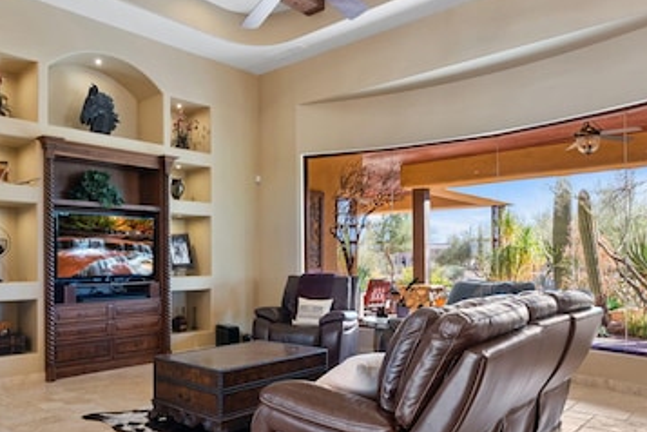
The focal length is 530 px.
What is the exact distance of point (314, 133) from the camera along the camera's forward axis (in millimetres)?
7385

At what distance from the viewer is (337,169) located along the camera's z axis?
25.0 feet

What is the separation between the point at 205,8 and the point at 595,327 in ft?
17.3

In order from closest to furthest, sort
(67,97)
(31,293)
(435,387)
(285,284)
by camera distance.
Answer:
1. (435,387)
2. (31,293)
3. (67,97)
4. (285,284)

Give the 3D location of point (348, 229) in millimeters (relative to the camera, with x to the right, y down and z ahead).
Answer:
(314, 210, 7679)

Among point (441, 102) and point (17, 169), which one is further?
point (441, 102)

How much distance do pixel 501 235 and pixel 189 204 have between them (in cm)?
379

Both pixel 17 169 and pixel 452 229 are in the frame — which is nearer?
pixel 17 169

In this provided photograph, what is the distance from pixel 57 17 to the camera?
18.0 ft

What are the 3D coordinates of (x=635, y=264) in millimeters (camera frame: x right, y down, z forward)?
(2986, 499, 5720)

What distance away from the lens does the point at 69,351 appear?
5182 millimetres

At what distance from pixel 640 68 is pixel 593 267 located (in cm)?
194

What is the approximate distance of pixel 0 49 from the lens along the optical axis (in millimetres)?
4985

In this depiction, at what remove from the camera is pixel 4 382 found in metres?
4.70

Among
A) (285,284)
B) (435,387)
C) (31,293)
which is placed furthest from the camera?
(285,284)

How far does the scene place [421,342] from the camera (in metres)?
2.12

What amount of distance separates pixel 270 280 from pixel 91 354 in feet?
9.14

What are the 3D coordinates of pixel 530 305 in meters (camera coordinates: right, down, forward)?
(0.97, 0.44, 2.72)

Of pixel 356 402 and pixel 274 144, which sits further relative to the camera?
pixel 274 144

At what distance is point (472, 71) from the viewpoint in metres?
6.34

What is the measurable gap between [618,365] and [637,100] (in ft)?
7.98

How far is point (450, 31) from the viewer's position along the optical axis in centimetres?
613

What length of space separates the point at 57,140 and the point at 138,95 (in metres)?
1.70
